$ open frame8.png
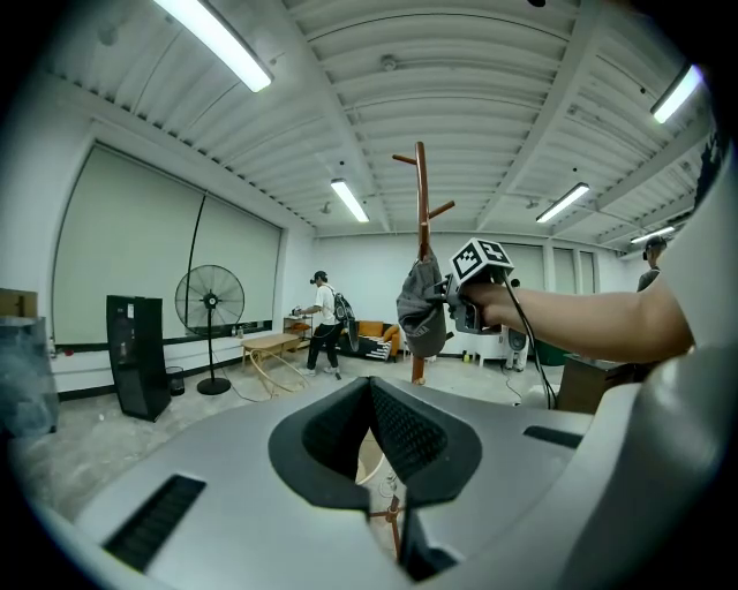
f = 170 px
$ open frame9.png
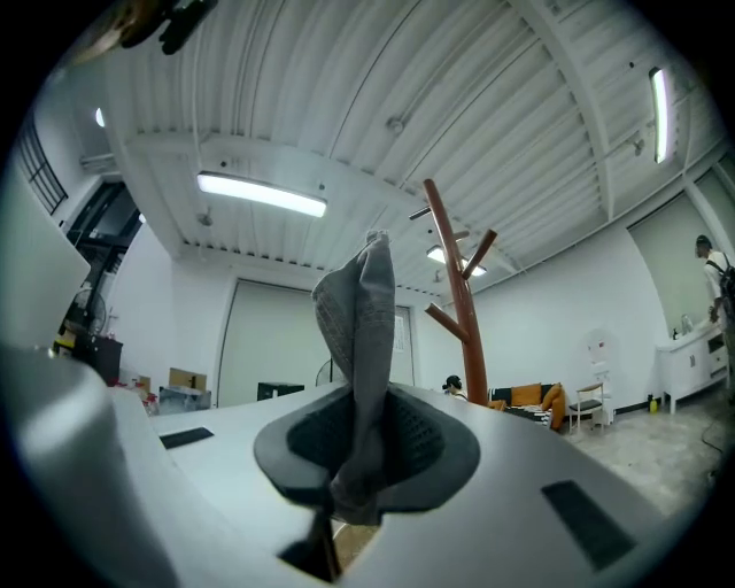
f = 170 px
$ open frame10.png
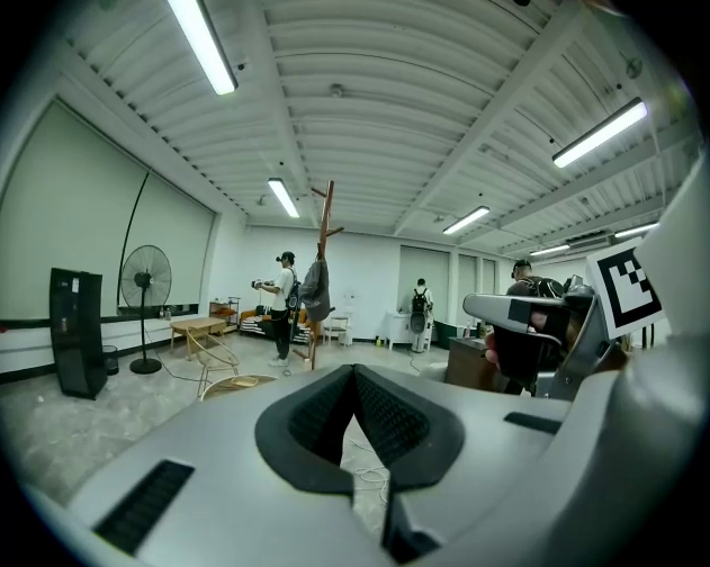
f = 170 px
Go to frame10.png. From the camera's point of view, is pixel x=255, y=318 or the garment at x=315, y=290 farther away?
Pixel x=255, y=318.
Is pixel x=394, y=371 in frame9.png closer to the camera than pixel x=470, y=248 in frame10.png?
Yes.
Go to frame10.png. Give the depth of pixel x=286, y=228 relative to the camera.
4.98 metres.
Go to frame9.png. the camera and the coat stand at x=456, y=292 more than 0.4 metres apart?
No.
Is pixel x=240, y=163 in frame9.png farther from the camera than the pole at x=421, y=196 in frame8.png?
Yes.
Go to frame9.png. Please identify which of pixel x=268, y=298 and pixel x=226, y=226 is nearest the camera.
Pixel x=226, y=226.
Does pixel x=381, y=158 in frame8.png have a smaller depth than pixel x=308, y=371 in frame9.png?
Yes.
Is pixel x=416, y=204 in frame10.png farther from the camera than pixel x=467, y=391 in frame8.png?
Yes.
